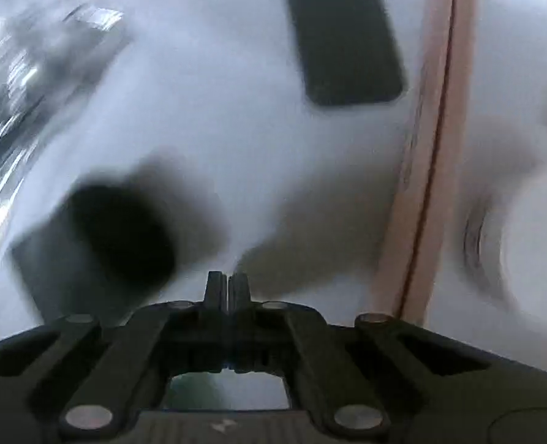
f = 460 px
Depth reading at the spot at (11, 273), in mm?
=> That's 167 millimeters.
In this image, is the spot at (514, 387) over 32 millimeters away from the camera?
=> Yes.
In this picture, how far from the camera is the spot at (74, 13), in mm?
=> Close to 165 millimeters.
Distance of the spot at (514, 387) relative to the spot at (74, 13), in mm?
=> ~197 millimeters
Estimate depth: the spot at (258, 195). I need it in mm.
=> Looks like 165 millimeters.
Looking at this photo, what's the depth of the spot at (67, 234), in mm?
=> Roughly 167 millimeters.
